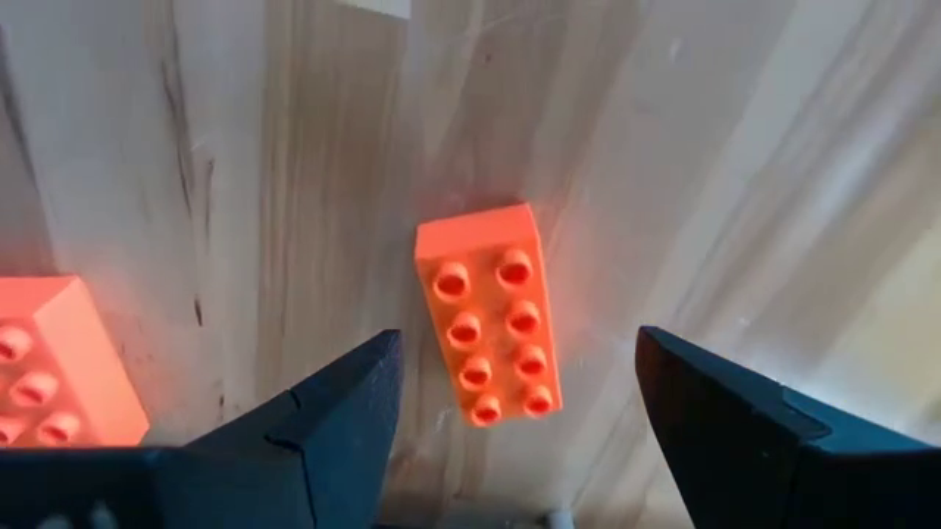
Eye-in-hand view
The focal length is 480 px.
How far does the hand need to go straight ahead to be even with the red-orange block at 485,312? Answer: approx. 11 mm
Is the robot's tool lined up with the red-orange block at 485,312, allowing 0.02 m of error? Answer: yes
